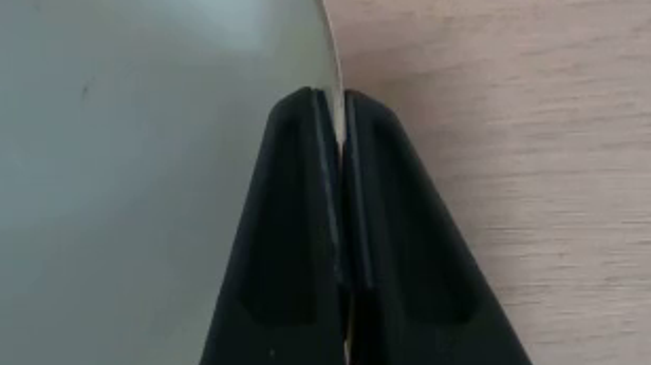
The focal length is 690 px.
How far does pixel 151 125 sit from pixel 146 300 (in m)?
0.04

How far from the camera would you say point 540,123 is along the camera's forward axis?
0.17m

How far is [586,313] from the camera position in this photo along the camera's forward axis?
162 millimetres

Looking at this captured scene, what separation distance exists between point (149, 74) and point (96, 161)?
0.91 inches

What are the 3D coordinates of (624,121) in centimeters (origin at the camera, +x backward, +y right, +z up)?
(-16.5, 6.9, 1.5)

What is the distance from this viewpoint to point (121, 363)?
152 mm

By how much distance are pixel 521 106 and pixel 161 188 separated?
0.281 feet

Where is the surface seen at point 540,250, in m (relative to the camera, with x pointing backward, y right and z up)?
(-0.164, 0.049, -0.015)

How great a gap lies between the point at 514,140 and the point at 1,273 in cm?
12.3

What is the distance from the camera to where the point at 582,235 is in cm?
16.4

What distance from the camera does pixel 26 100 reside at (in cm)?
15.6

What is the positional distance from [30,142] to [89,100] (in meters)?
0.02

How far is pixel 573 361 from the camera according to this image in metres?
0.16

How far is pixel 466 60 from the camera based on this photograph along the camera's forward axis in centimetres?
16.6

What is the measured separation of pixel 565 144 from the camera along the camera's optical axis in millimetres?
165

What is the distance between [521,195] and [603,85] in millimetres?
33

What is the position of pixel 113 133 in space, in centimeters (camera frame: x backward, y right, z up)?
(-15.5, -4.9, 1.1)

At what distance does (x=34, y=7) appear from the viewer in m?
0.16
